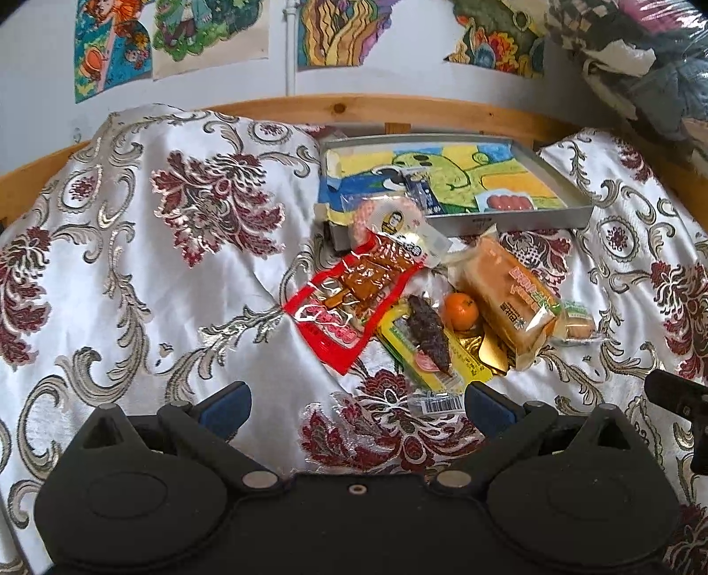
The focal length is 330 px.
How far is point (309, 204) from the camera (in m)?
0.360
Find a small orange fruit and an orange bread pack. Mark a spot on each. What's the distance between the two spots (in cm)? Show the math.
Small orange fruit: pixel (460, 308), depth ≈ 28.9 cm
Orange bread pack: pixel (520, 308), depth ≈ 25.5 cm
Difference across the image ≈ 4.3 cm
Depth difference = 28.9 - 25.5 = 3.4 cm
Distance = √(difference across the image² + depth difference²) = √(4.3² + 3.4²) = 5.5 cm
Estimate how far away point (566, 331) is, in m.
0.248
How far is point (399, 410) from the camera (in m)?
0.234
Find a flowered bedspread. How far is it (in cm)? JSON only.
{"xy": [148, 274], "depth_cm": 25.5}
